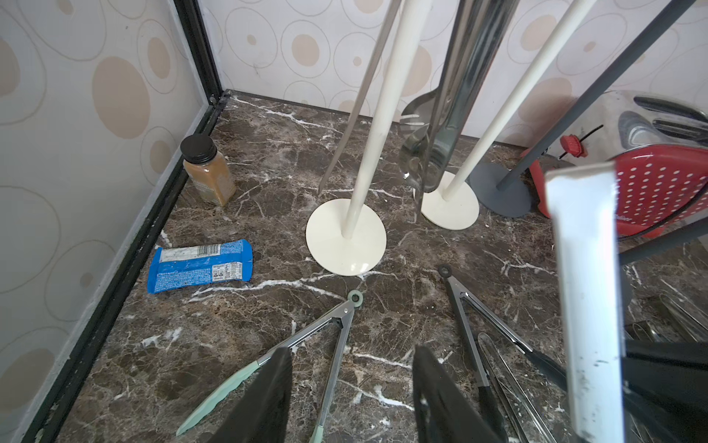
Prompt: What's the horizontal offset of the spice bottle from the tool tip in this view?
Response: left by 0.202 metres

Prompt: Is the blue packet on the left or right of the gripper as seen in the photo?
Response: left

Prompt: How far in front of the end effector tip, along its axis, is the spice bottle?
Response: 0.278 metres

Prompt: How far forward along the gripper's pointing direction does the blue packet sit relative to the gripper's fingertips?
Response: 0.228 metres

